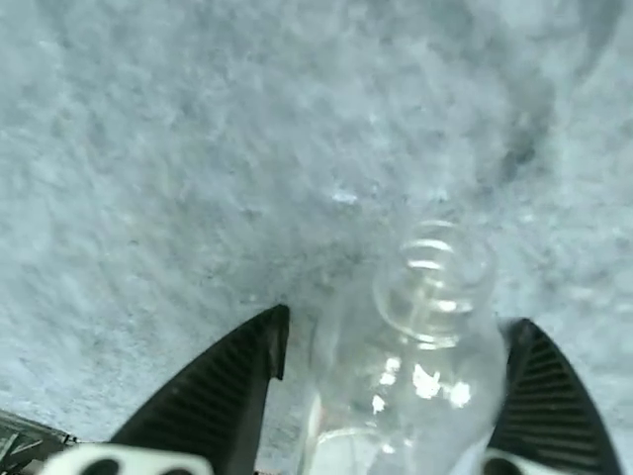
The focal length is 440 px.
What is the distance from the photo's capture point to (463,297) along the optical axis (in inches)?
4.22

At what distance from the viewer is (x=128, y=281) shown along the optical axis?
123 millimetres

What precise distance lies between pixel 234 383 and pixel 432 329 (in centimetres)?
4.8

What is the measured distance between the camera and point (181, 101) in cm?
8.6

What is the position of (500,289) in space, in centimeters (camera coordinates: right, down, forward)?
(4.1, 1.2, 10.7)

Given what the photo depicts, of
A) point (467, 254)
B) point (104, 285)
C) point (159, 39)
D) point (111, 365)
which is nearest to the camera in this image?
point (159, 39)

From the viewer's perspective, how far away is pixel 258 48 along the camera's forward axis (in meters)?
0.078

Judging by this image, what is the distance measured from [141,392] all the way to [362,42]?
0.478 ft

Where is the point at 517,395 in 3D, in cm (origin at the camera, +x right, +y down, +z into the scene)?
(3.9, 3.2, 9.2)

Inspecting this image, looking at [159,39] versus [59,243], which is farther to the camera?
[59,243]

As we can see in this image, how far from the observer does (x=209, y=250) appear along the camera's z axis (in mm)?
111

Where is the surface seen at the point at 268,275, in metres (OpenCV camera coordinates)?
(-0.015, 0.010, 0.115)

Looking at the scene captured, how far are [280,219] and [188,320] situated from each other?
0.051 m

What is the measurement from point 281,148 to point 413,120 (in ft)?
0.087

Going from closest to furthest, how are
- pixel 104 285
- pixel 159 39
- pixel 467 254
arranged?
pixel 159 39 → pixel 467 254 → pixel 104 285

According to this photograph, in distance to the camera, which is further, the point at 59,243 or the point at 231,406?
the point at 59,243

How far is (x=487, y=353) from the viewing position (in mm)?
109

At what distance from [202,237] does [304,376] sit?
0.184 ft

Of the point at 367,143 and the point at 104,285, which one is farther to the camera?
the point at 104,285

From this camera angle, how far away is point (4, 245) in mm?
119

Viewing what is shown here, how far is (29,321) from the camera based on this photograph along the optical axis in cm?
14.2

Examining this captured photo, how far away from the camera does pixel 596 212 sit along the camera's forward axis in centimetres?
9.0

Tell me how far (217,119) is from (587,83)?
0.066 m
